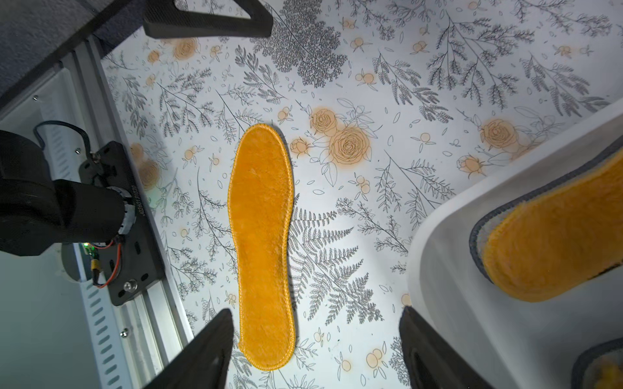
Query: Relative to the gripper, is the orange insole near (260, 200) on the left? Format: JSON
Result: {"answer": true}
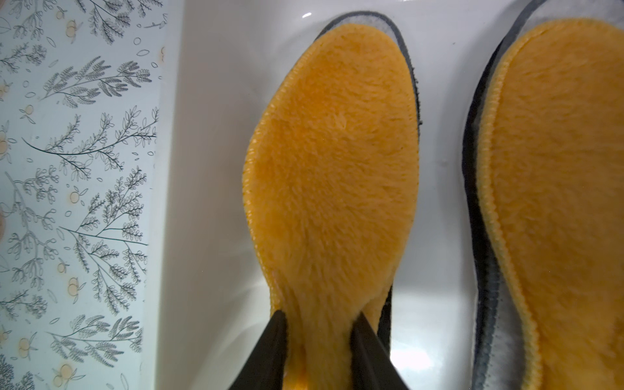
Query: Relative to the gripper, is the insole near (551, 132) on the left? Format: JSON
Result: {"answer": false}
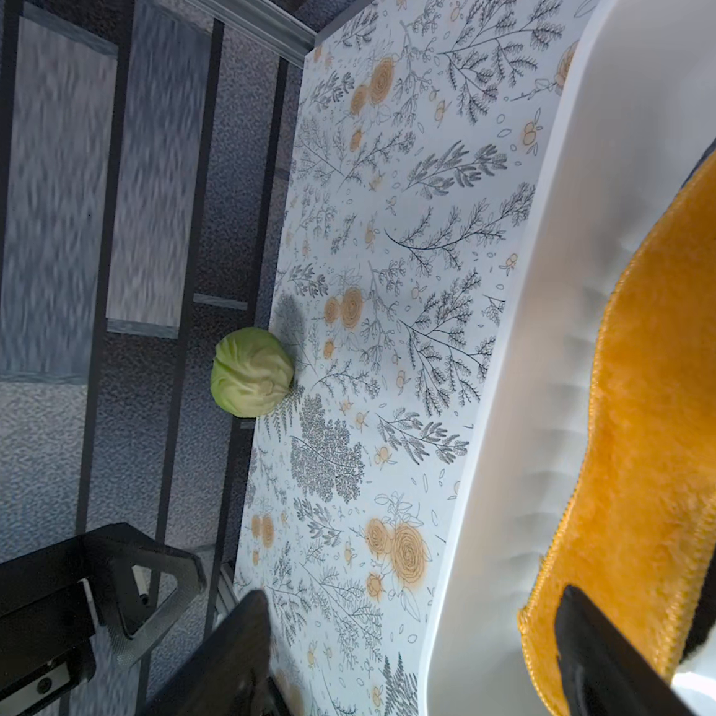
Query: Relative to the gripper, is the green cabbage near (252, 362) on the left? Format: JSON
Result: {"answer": true}
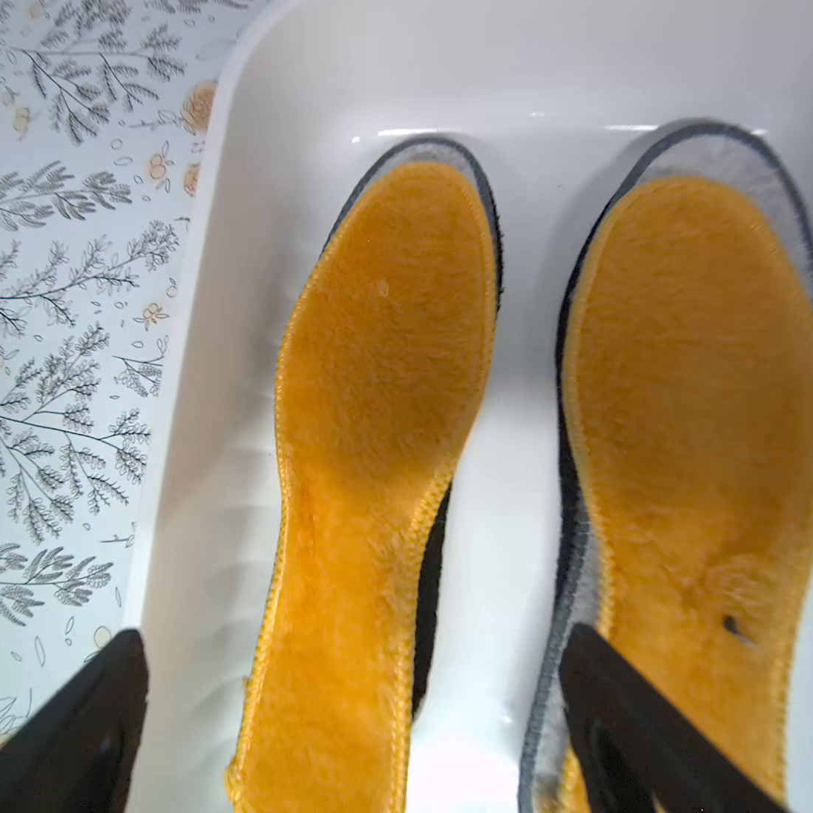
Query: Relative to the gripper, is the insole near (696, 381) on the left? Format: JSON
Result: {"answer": false}
